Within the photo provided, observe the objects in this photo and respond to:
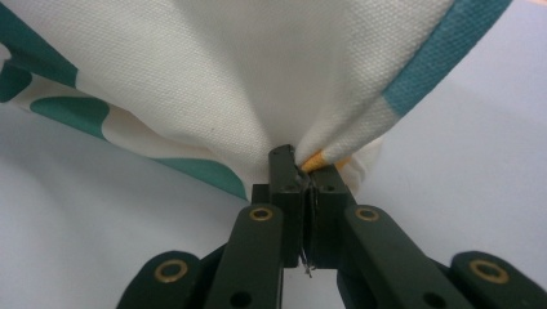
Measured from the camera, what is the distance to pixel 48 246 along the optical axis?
0.465ft

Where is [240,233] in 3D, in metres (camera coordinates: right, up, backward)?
(-0.007, -0.018, -0.065)

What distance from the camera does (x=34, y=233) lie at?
14.6 cm

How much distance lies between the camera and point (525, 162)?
164 mm

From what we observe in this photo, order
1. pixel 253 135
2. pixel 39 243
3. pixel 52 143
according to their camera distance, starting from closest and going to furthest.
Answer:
pixel 253 135 < pixel 39 243 < pixel 52 143

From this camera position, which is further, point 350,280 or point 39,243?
point 39,243

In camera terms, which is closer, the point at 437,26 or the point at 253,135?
the point at 437,26

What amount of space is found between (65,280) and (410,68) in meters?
0.17

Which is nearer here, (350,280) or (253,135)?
(350,280)

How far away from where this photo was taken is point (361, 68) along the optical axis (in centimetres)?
7.0

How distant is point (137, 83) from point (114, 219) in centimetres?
8.8

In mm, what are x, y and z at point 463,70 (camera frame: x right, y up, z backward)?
(143, 63, -209)

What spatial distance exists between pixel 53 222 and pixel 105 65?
0.10 meters

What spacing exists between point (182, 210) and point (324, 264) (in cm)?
9.5

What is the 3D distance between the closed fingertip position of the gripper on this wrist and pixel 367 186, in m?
0.06

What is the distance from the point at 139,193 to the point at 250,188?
0.07 m

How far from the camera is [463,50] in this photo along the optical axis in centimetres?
6.2

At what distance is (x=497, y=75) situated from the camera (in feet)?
0.67

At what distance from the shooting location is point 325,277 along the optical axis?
0.13 m

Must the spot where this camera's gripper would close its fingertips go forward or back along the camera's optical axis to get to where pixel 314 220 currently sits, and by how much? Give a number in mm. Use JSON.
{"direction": "back", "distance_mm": 33}

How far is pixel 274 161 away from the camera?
0.314ft

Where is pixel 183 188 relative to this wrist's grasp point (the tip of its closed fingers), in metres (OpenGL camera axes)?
(-0.059, -0.013, -0.046)

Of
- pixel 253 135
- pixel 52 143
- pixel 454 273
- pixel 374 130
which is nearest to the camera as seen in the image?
pixel 454 273

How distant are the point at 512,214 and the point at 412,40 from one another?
0.455 ft

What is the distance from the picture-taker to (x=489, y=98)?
19.3 centimetres

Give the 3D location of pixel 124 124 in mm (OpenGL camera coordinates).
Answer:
(-90, 18, -170)

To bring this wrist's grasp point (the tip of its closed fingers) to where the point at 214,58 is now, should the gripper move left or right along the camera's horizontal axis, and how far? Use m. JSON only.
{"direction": "left", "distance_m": 0.030}
